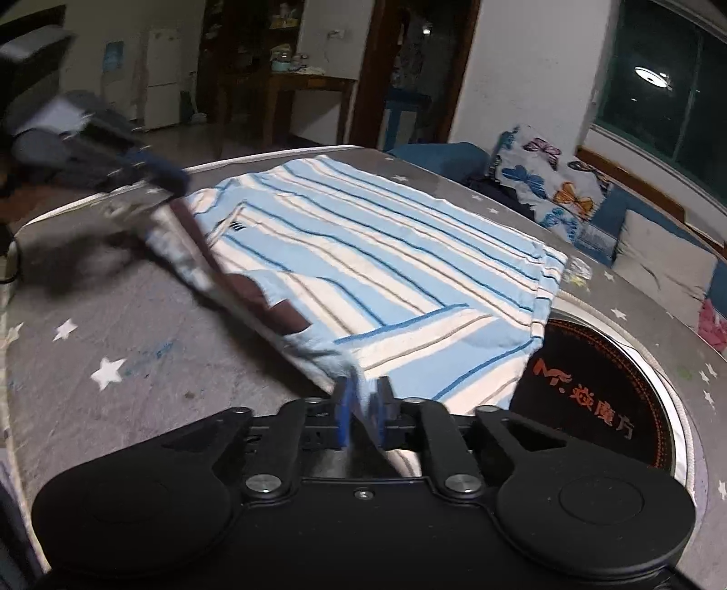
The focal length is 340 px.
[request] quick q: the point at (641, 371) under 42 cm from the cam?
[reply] Yes.
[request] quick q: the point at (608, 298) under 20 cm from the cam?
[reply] No.
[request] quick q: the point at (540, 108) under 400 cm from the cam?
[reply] Yes.
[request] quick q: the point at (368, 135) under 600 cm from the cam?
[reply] Yes.
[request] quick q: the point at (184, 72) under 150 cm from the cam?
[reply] No.
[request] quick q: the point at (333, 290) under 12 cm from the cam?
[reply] No.
